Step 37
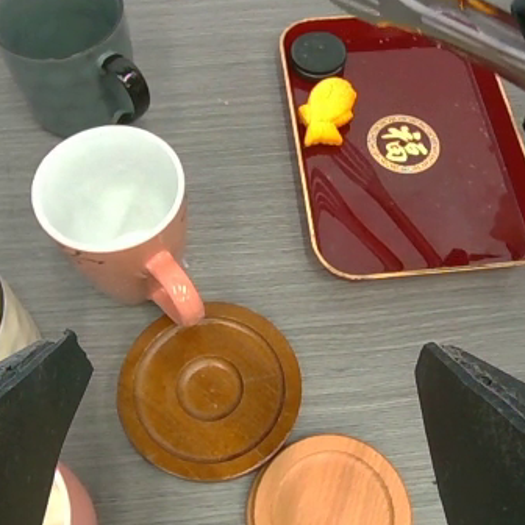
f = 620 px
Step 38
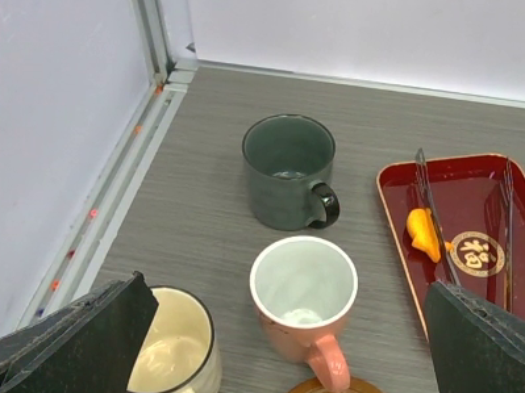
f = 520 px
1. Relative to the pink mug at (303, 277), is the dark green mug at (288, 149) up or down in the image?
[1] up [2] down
[1] up
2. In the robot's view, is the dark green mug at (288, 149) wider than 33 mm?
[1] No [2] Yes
[2] Yes
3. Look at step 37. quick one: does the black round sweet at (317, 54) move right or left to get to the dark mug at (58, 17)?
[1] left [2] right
[1] left
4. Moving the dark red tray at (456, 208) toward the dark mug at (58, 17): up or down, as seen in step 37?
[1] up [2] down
[1] up
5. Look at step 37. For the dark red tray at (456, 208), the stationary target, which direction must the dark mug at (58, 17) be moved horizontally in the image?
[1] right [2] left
[1] right
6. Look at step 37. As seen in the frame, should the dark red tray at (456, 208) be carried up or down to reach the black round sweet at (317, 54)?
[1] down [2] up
[2] up
